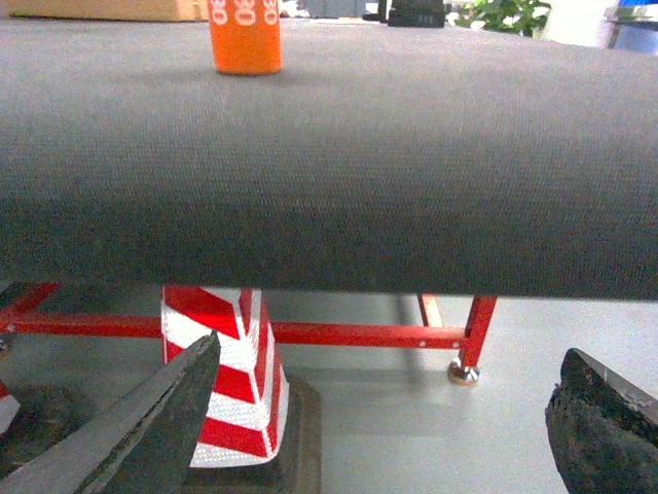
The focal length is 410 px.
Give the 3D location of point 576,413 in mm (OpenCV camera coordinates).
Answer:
(52, 34, 89)

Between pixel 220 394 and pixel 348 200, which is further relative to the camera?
pixel 220 394

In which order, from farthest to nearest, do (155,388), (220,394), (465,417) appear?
(465,417), (220,394), (155,388)

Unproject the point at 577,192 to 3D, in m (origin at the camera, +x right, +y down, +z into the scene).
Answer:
(0.097, -0.025, 0.166)

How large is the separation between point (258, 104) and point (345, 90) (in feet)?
0.18

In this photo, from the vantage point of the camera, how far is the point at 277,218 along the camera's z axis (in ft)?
0.54

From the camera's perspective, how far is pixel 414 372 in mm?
1055

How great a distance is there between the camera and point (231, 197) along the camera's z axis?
0.16 metres

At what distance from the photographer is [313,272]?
0.17 m

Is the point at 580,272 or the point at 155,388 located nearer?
the point at 155,388

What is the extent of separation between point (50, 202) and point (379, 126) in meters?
0.14

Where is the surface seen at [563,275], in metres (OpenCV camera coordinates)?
(0.096, 0.008, 0.173)

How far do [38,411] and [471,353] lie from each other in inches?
37.91

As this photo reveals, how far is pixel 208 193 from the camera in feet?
0.54

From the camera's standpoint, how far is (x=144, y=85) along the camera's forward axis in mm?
225

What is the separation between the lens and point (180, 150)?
6.73 inches

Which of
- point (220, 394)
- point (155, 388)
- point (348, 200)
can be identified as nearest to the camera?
point (155, 388)

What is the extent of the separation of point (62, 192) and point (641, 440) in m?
0.20

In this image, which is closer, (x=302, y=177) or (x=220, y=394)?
(x=302, y=177)

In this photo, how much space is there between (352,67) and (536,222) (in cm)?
18.8

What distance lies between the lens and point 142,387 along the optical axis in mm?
85

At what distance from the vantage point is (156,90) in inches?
8.55

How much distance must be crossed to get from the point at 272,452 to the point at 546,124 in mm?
709
